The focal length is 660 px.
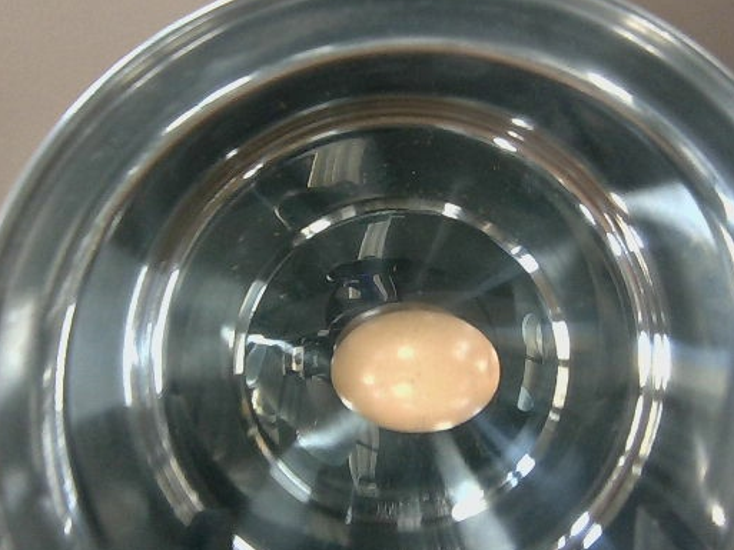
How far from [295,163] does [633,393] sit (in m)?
0.15

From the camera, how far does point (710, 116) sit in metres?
0.16

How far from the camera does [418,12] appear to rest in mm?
157

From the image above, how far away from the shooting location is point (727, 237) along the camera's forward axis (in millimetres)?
182

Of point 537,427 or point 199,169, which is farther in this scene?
point 537,427

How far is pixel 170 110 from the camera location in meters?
0.17

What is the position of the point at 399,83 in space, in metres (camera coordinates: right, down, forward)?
(0.009, -0.054, 0.187)

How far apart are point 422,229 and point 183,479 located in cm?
12.6

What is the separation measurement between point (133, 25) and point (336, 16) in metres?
0.15

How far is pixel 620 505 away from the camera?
24.0 centimetres

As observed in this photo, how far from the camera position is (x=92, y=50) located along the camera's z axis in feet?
0.91

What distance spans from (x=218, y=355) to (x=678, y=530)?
170 mm

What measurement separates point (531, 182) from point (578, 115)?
0.06 m

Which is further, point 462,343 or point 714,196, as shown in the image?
point 462,343

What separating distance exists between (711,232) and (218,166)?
0.15 metres

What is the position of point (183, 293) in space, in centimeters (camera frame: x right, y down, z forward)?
(-6.5, 0.7, 23.5)

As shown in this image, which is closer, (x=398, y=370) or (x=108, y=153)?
(x=108, y=153)

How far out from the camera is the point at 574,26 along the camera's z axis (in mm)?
156

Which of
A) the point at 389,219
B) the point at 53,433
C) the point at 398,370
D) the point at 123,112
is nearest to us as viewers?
the point at 123,112

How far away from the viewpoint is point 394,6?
156mm

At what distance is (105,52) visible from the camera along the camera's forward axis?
10.89 inches

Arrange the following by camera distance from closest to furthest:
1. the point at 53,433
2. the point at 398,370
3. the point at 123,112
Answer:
the point at 123,112 → the point at 53,433 → the point at 398,370

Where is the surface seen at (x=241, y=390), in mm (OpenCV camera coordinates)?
(-48, 45, 255)
